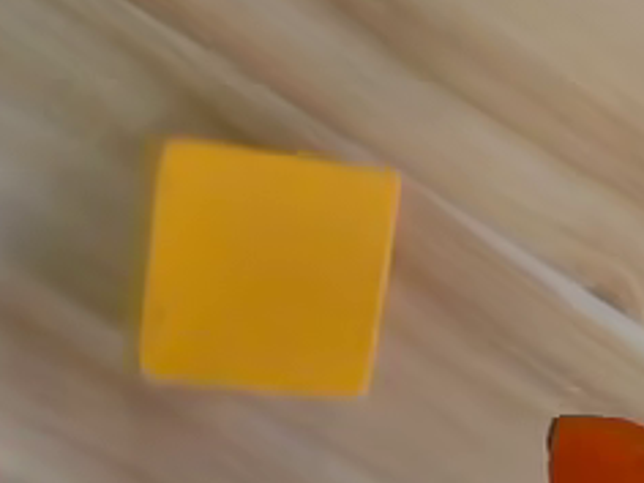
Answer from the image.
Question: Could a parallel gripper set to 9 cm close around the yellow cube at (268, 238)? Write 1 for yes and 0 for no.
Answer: 1

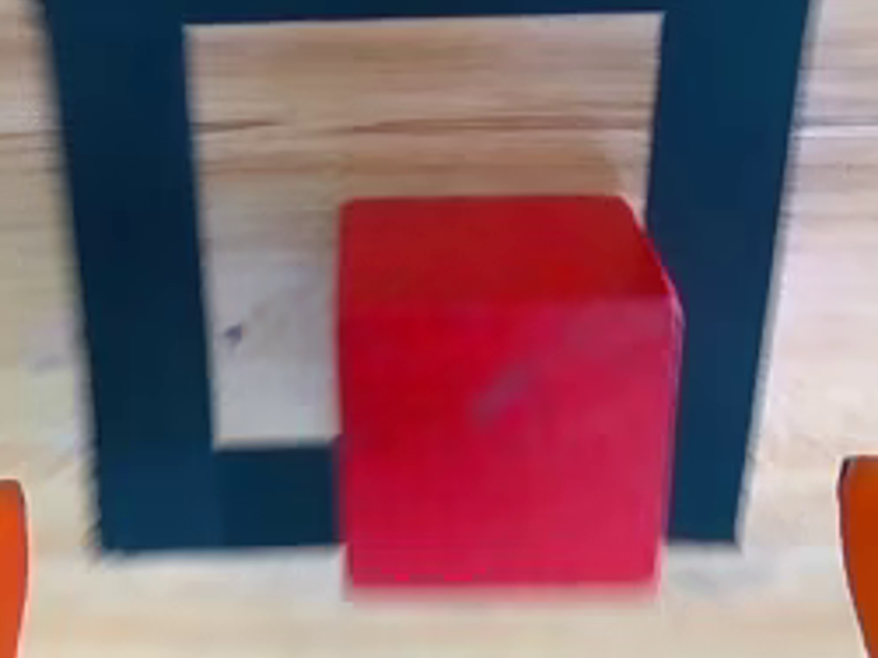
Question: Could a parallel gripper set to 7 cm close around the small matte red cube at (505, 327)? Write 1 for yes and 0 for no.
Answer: 1

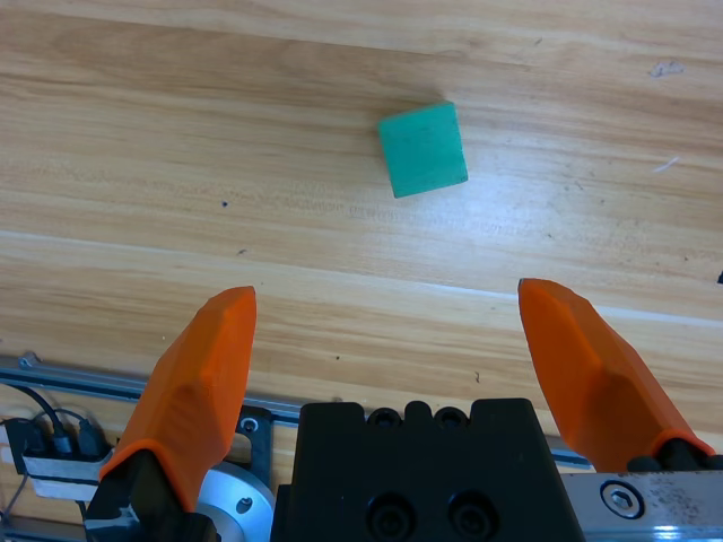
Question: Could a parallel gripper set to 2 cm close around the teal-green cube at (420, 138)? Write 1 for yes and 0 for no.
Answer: 0

